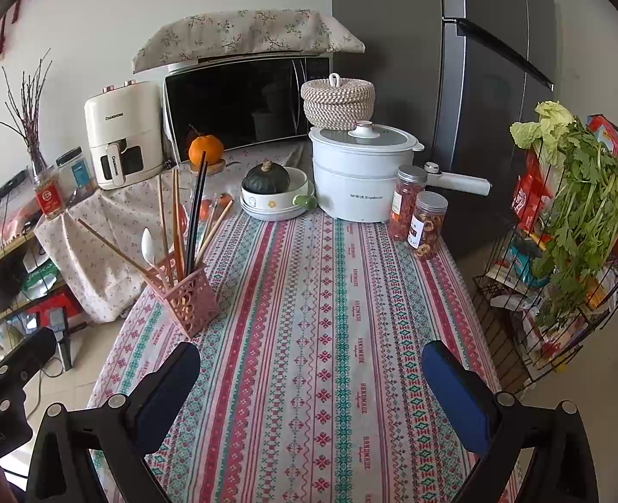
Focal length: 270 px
What's the range from the camera to the spot at [443, 441]?
A: 10.2 cm
B: 45.4 cm
C: 21.5 cm
C: 21.5 cm
how far away is the spot at [282, 480] from the camera in this shot
A: 40.1 cm
B: 20.0 cm
B: 20.0 cm
please estimate depth for the microwave near [246, 106]
A: 17.9 cm
B: 61.0 cm
C: 33.1 cm
D: 9.7 cm
B: 61.0 cm
Depth estimate for the patterned tablecloth near [323, 331], please.
A: 36.2 cm
B: 18.9 cm
A: 36.2 cm
From the camera, how far is the spot at [151, 218]?
A: 31.2 cm
B: 149.5 cm
C: 68.3 cm
D: 327.1 cm
C: 68.3 cm
What's the camera depth reading for the white spoon near [147, 247]?
A: 31.8 cm
B: 64.1 cm
C: 129.3 cm
A: 31.8 cm
Report the point-to-point distance between the white electric pot near [362, 176] and the microwave near [246, 106].
A: 37.9 cm
B: 20.6 cm
A: 37.9 cm
